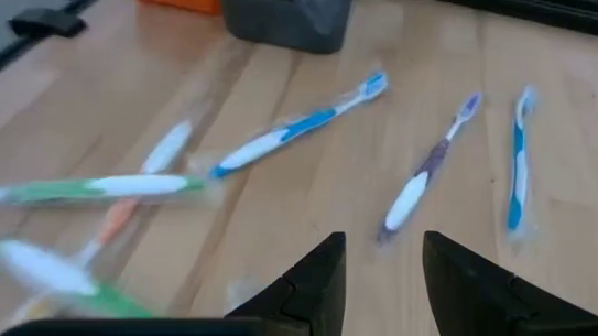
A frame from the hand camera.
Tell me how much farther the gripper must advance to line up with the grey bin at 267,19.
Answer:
0.279 metres.
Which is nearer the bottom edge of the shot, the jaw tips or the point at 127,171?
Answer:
The jaw tips are closer to the bottom edge than the point at 127,171.
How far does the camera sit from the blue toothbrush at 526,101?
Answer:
Roughly 0.363 metres from the viewpoint.
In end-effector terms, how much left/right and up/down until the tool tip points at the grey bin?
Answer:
0.091 metres left and 0.086 metres up to line up with the grey bin.
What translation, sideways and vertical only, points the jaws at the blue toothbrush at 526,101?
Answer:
Slide 0.170 metres right and 0.009 metres up.
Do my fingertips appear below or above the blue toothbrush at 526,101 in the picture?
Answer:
In the picture, the fingertips are below the blue toothbrush at 526,101.
